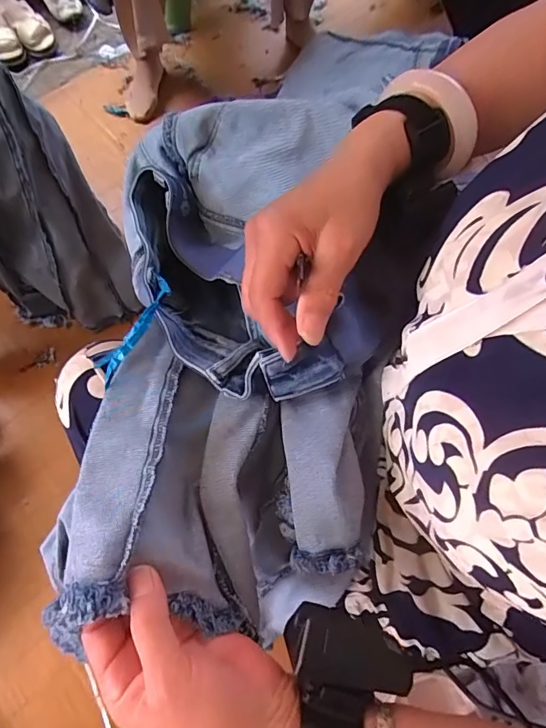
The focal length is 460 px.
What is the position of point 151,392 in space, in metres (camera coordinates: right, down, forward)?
(-0.094, 0.022, 0.352)

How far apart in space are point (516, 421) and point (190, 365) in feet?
0.769

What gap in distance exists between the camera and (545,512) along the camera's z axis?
188 millimetres

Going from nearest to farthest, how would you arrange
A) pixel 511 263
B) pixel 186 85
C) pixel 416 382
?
1. pixel 511 263
2. pixel 416 382
3. pixel 186 85

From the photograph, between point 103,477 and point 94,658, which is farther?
point 103,477

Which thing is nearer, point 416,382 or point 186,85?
point 416,382

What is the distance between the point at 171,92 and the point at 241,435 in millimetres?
1182

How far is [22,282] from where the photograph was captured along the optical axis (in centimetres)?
83.1

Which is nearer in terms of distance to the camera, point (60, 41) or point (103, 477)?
point (103, 477)

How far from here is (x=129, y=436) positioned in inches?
12.51

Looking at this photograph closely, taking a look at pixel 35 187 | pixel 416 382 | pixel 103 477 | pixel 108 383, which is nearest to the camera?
pixel 416 382

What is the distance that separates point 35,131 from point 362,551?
64.3 cm

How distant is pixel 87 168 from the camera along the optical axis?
1071 millimetres

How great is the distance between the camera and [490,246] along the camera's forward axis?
245 millimetres

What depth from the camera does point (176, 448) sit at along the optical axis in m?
0.345

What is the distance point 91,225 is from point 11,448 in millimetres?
435

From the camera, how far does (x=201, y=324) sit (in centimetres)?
42.1

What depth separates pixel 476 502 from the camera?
0.217 meters

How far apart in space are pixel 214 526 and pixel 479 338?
201 mm

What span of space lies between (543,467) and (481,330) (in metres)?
0.071

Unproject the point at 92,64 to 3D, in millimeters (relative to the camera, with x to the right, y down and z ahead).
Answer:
(-504, -831, 1273)

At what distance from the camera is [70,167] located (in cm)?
67.5

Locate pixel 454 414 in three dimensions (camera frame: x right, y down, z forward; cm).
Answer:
(8.9, 2.5, 22.9)
